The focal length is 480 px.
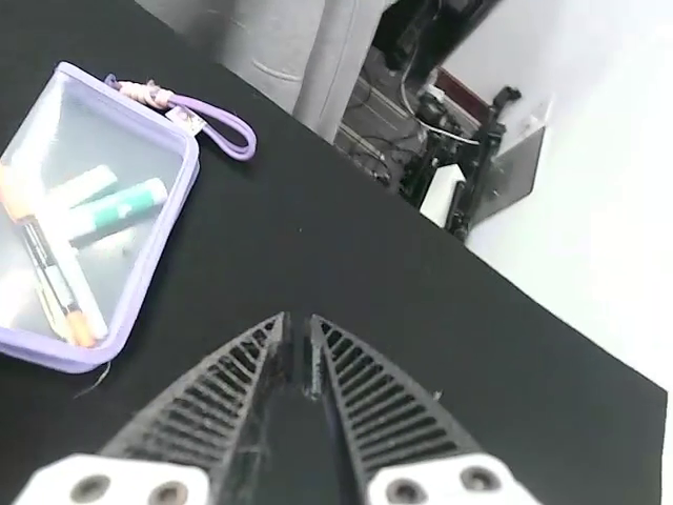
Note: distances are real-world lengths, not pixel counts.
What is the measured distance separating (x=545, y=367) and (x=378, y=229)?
0.234 meters

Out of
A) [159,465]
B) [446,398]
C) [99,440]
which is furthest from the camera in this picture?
[446,398]

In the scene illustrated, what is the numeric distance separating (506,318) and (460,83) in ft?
4.099

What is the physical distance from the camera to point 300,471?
14.48 inches

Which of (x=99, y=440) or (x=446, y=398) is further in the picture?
(x=446, y=398)

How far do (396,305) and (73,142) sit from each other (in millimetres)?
311

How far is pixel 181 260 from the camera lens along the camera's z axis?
383 mm

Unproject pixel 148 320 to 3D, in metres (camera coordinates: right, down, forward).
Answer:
(-0.136, 0.054, 0.358)

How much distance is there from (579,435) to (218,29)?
59.6 cm

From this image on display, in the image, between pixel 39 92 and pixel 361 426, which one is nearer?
pixel 361 426

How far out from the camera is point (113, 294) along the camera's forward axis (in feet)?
1.168

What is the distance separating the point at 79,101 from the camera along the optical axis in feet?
1.292

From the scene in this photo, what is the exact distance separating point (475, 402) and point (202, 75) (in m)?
0.401

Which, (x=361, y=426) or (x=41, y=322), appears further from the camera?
(x=41, y=322)

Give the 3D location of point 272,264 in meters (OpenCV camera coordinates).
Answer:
(-0.050, 0.014, 0.412)

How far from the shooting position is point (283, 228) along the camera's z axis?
428 mm

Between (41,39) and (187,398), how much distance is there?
0.411 metres

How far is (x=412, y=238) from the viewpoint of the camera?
0.491 m

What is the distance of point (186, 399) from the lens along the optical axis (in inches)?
3.80

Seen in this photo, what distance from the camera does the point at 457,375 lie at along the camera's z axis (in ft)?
1.495

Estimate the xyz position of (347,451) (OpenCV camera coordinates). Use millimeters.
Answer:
(3, 38, 90)

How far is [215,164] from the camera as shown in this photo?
1.387 feet

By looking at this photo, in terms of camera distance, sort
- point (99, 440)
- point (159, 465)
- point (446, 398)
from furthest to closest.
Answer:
point (446, 398) → point (99, 440) → point (159, 465)
